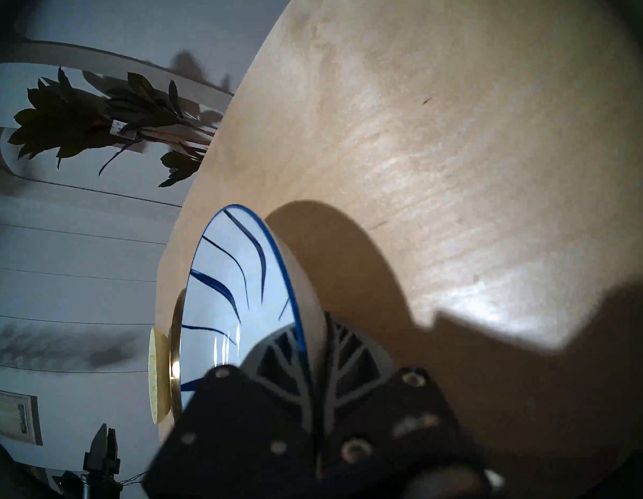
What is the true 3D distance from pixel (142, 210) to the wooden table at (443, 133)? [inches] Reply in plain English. The direct distance between pixel (142, 210) and the wooden table at (443, 133) works out to 101.9 inches.
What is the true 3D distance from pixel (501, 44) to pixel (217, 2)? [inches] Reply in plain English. The direct distance between pixel (501, 44) and pixel (217, 2) works out to 59.3 inches.
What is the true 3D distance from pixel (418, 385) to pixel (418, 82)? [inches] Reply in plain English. The direct distance between pixel (418, 385) and pixel (418, 82) works out to 4.4 inches.
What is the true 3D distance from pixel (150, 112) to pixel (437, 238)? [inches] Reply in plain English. The direct distance between pixel (150, 112) and pixel (437, 238) works out to 61.3 inches.
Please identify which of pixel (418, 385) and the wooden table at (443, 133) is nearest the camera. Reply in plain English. Looking at pixel (418, 385) and the wooden table at (443, 133), what sits nearer the lens is pixel (418, 385).
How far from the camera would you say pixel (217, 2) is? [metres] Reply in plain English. Pixel (217, 2) appears at a camera distance of 0.980 metres.
